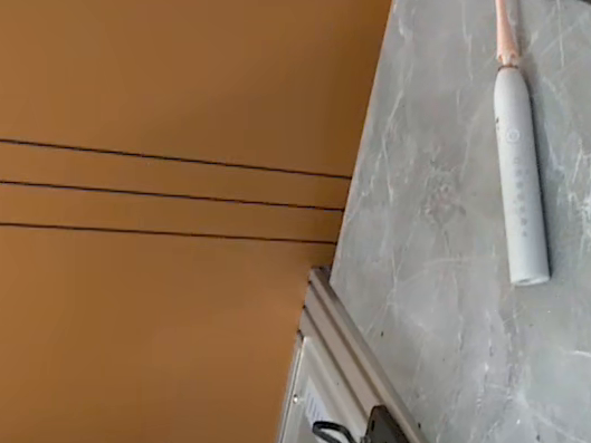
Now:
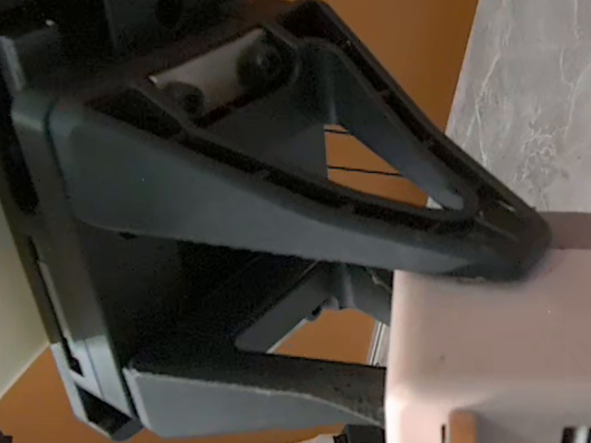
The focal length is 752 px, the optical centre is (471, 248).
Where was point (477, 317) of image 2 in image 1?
moved
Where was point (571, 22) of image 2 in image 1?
[466, 64]
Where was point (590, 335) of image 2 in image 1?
moved
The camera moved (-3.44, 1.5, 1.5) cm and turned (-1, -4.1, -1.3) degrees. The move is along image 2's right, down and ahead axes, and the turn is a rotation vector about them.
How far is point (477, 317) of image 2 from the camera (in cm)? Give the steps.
Same point in image 1: it moved, so can't triangulate
Depth ~ 12.0 cm
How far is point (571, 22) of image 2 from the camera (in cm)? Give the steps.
Same point in image 1: (466, 64)
Lens distortion: small, but non-square pixels can throw off triangulation
Depth ~ 55.6 cm
